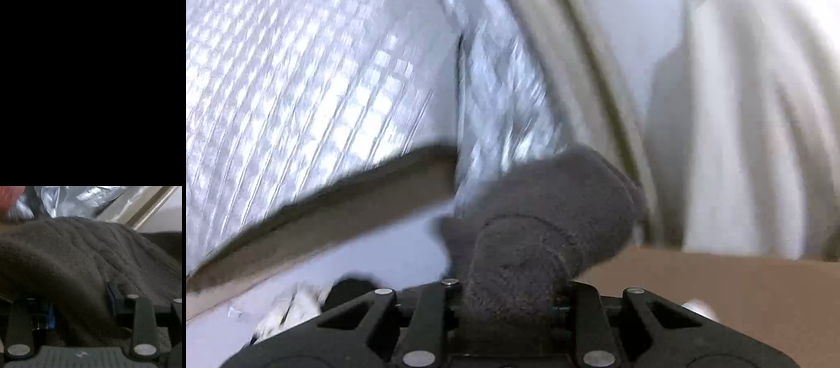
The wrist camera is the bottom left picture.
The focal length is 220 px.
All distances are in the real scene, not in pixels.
Operator: Straight-line distance, point 145,314 to point 14,359? Use a full sentence.
Robot: The straight-line distance between point 145,314 and point 14,359 is 5.7 cm.
Operator: the depth at point 116,304? Use a full sentence.
Robot: Point 116,304 sits 11.1 cm from the camera.
Operator: I need to know if point 145,314 is closer than 20 cm to the camera.
Robot: Yes.
Operator: closer to camera: point 14,359 or point 144,322? Use a full sentence.
Robot: Weighing point 14,359 against point 144,322 for camera distance, the nearer is point 14,359.
Operator: How far does the camera sit from point 144,229? Use a full sentence.
Robot: Along the camera's viewing axis, point 144,229 is 129.8 cm out.
Operator: Distance of point 28,285 from the lens? Use a full sentence.
Robot: In this image, the depth of point 28,285 is roughly 10.5 cm.
Operator: What depth would a depth sensor at the camera report for point 57,302? Use a full sentence.
Robot: Looking through the camera, point 57,302 is about 10.6 cm away.
